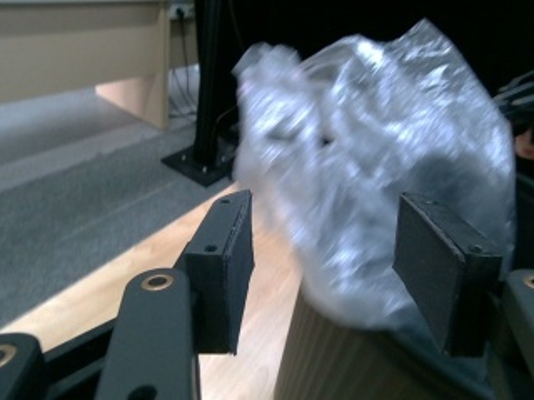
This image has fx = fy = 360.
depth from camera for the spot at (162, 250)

0.53 m

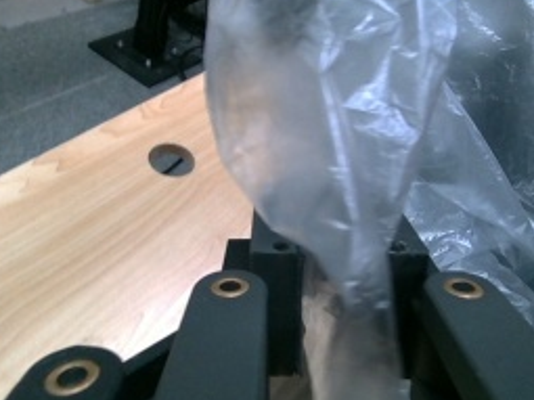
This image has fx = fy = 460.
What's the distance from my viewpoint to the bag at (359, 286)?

0.08 m

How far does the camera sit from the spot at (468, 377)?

0.05 m

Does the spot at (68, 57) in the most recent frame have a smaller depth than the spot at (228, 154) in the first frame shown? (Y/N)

Y

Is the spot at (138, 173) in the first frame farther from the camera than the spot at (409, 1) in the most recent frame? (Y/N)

Y

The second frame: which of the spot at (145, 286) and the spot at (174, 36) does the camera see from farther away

the spot at (174, 36)

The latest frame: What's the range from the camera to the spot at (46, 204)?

0.41 m

